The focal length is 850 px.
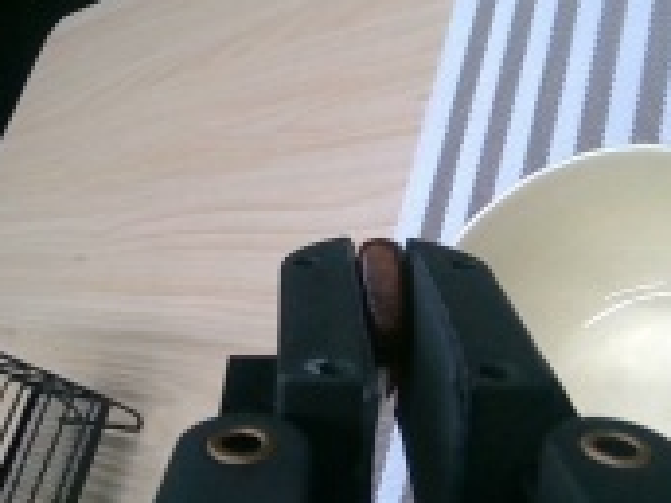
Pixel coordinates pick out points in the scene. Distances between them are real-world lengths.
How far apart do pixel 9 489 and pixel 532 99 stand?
382 mm

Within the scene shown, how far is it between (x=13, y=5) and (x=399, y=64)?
1145mm

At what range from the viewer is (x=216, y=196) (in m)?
0.500

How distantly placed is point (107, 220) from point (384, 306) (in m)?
0.496

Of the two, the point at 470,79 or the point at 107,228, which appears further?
the point at 107,228

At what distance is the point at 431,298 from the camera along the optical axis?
0.094m

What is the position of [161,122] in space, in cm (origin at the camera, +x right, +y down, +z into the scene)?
(-12.1, -8.9, 58.2)

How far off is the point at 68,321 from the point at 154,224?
3.54 inches

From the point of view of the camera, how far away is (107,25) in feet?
2.360

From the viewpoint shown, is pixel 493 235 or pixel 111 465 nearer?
pixel 493 235

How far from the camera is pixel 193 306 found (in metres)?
0.467

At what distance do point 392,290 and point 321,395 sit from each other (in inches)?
1.27

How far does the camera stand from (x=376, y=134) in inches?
16.93

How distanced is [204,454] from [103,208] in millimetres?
540

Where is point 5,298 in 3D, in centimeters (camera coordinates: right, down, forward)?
(-24.9, 3.5, 62.6)

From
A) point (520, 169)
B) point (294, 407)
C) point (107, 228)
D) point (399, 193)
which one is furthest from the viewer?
point (107, 228)

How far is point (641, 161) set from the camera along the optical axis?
9.68 inches

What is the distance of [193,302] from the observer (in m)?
0.468

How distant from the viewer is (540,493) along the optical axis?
71 mm

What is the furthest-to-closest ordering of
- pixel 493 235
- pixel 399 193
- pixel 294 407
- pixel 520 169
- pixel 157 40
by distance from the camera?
pixel 157 40
pixel 399 193
pixel 520 169
pixel 493 235
pixel 294 407

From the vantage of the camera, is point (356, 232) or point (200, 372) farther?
point (200, 372)

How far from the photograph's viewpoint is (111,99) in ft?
2.137

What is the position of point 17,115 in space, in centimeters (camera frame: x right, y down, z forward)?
(-29.5, -12.7, 77.0)
